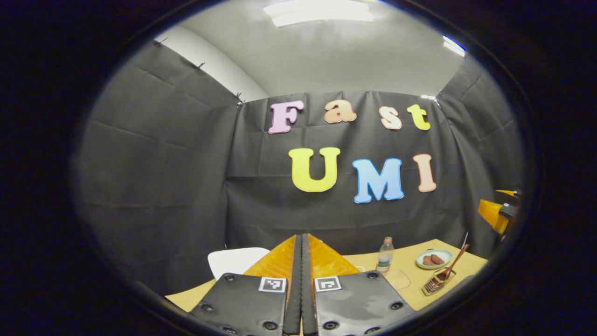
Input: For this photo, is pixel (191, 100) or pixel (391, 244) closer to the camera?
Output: Pixel (391, 244) is in front.
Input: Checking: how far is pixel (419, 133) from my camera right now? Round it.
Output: The depth is 87 centimeters.
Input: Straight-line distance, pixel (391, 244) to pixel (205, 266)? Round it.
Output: Approximately 117 centimeters.
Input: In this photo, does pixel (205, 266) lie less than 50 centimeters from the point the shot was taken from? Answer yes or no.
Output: no
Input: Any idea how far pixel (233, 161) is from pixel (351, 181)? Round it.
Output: 92 centimeters
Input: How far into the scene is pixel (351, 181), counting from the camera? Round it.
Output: Approximately 94 centimeters.
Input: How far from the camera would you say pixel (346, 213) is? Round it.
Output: Pixel (346, 213) sits about 89 centimeters away.
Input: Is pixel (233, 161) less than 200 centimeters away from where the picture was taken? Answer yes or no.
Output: yes
